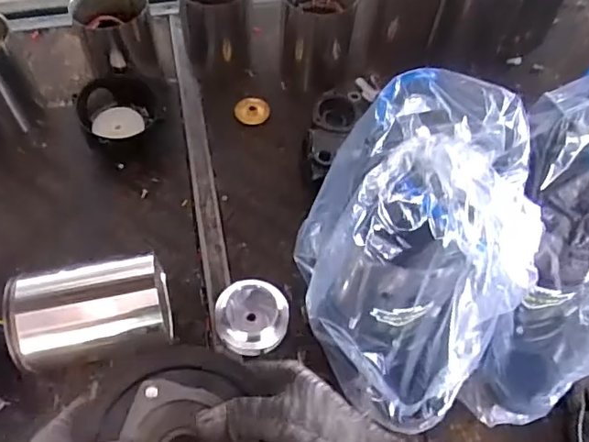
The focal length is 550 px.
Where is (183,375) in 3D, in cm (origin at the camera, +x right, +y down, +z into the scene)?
(-8.0, 11.1, 39.1)

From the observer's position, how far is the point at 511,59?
102.3cm

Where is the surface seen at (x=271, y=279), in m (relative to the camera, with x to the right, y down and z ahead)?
(-0.032, 0.081, 0.765)

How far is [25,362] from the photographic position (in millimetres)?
610

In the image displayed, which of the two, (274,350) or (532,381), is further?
(274,350)

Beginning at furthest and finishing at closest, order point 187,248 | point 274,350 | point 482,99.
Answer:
point 187,248 → point 274,350 → point 482,99

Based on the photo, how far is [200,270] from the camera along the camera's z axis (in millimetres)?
769

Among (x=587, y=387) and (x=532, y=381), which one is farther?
(x=587, y=387)

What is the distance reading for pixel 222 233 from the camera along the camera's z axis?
80.3 centimetres

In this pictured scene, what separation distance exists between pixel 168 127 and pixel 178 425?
0.616 metres

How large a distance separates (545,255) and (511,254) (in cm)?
9.7

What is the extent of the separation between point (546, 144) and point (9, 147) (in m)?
0.798

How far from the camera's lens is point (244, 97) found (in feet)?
3.128

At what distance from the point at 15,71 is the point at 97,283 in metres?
0.421

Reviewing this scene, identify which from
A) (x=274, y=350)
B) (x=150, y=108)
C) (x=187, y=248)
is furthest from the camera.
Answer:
(x=150, y=108)

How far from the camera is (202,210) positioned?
0.824m

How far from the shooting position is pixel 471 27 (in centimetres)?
96.4

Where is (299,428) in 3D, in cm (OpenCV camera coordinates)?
(0.3, 13.2, 35.3)

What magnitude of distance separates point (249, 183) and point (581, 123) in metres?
0.510

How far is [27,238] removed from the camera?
0.800 metres

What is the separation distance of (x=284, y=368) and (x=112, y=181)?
54.6 centimetres

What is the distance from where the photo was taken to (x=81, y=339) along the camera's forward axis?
61.2 cm

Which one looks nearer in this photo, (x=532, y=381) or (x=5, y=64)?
(x=532, y=381)
